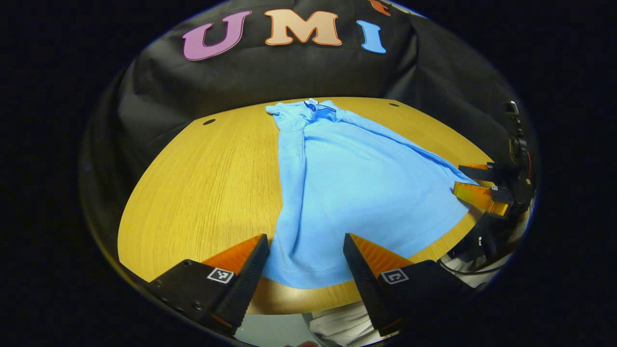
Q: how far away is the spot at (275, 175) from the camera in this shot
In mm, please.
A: 225
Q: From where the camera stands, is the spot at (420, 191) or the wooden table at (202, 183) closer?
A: spot at (420, 191)
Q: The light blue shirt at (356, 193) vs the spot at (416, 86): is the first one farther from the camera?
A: nope
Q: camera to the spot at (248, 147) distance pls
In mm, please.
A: 294
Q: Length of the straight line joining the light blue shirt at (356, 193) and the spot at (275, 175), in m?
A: 0.119
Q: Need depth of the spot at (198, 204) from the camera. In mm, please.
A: 181
